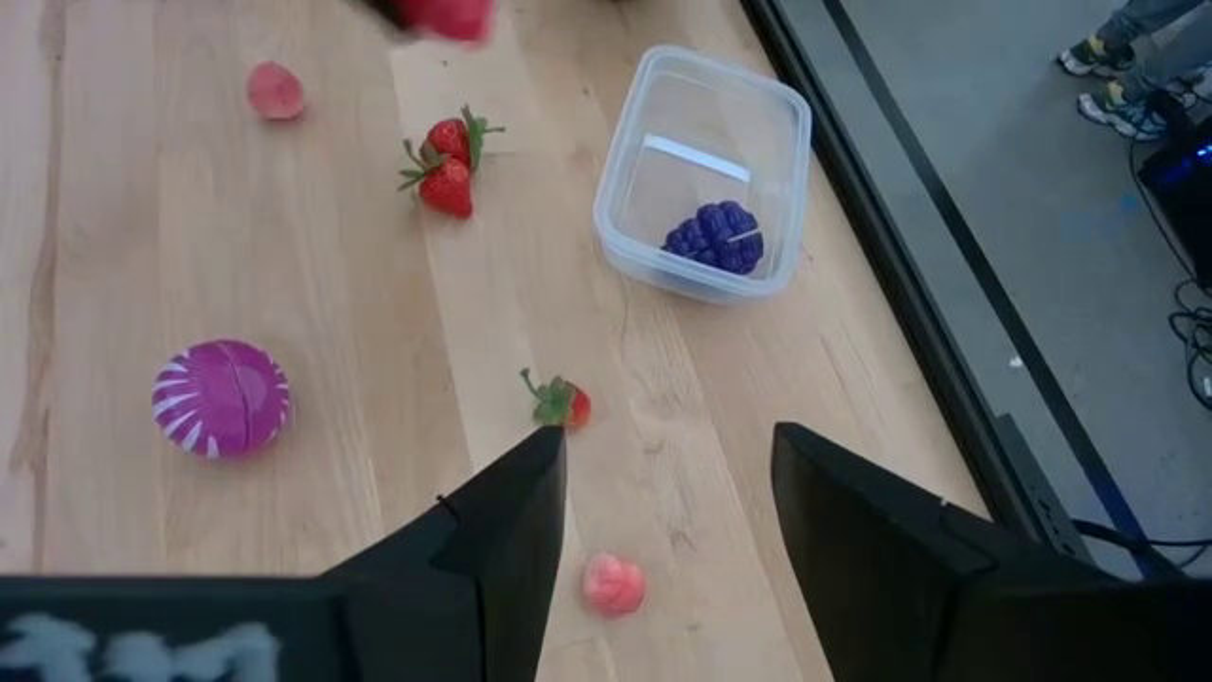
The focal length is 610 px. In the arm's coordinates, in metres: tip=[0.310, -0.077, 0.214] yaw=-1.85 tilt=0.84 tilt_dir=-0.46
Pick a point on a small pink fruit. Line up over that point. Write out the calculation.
Small pink fruit: at (612, 586)
Spot straight below the gripper: (545, 578)
Offset right in the image ≈ 0.030 m
Offset up in the image ≈ -0.005 m
Image right, in the arm's axes = (cos(yaw), sin(yaw)) = (cos(-1.85), sin(-1.85)) = (-0.276, -0.961)
Image up, in the arm's axes = (-sin(yaw), cos(yaw)) = (0.961, -0.276)
Move = offset right · image right + offset up · image up = 0.030 · (-0.276, -0.961) + (-0.005) · (0.961, -0.276) = (-0.013, -0.027) m
New position = tip + move = (0.310, -0.077) + (-0.013, -0.027) = (0.297, -0.104) m
Length of the move = √((-0.013)² + (-0.027)²) = 0.030 m
Already lined up (within 0.02 m)? 0.030 ≥ 0.02, so no
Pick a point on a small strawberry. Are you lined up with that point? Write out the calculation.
Small strawberry: at (440, 177)
Spot straight below the gripper: (545, 578)
Offset right in the image ≈ -0.076 m
Offset up in the image ≈ 0.218 m
Image right, in the arm's axes = (cos(yaw), sin(yaw)) = (cos(-1.85), sin(-1.85)) = (-0.276, -0.961)
Image up, in the arm's axes = (-sin(yaw), cos(yaw)) = (0.961, -0.276)
Move = offset right · image right + offset up · image up = -0.076 · (-0.276, -0.961) + 0.218 · (0.961, -0.276) = (0.230, 0.013) m
New position = tip + move = (0.310, -0.077) + (0.230, 0.013) = (0.540, -0.064) m
Length of the move = √(0.230² + 0.013²) = 0.230 m
Lined up (within 0.02 m)? 0.230 ≥ 0.02, so no
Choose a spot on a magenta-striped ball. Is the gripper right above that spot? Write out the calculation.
Magenta-striped ball: at (220, 394)
Spot straight below the gripper: (545, 578)
Offset right in the image ≈ -0.153 m
Offset up in the image ≈ 0.069 m
Image right, in the arm's axes = (cos(yaw), sin(yaw)) = (cos(-1.85), sin(-1.85)) = (-0.276, -0.961)
Image up, in the arm's axes = (-sin(yaw), cos(yaw)) = (0.961, -0.276)
Move = offset right · image right + offset up · image up = -0.153 · (-0.276, -0.961) + 0.069 · (0.961, -0.276) = (0.109, 0.128) m
New position = tip + move = (0.310, -0.077) + (0.109, 0.128) = (0.419, 0.051) m
Length of the move = √(0.109² + 0.128²) = 0.168 m
Lined up (within 0.02 m)? 0.168 ≥ 0.02, so no
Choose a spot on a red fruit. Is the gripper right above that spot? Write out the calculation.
Red fruit: at (275, 88)
Spot straight below the gripper: (545, 578)
Offset right in the image ≈ -0.179 m
Offset up in the image ≈ 0.269 m
Image right, in the arm's axes = (cos(yaw), sin(yaw)) = (cos(-1.85), sin(-1.85)) = (-0.276, -0.961)
Image up, in the arm's axes = (-sin(yaw), cos(yaw)) = (0.961, -0.276)
Move = offset right · image right + offset up · image up = -0.179 · (-0.276, -0.961) + 0.269 · (0.961, -0.276) = (0.308, 0.098) m
New position = tip + move = (0.310, -0.077) + (0.308, 0.098) = (0.618, 0.021) m
Length of the move = √(0.308² + 0.098²) = 0.323 m
Lined up (within 0.02 m)? 0.323 ≥ 0.02, so no
